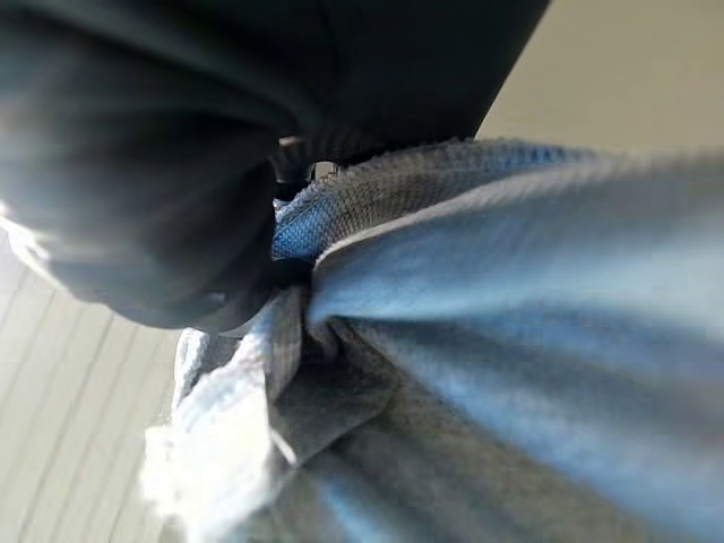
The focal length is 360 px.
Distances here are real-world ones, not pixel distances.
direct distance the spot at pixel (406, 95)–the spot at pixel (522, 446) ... 93 mm
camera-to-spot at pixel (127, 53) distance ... 51 mm
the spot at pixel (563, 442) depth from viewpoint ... 90 mm
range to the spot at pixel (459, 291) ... 95 mm
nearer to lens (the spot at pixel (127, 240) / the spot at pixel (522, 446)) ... the spot at pixel (127, 240)
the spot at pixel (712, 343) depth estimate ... 80 mm
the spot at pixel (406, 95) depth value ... 85 mm
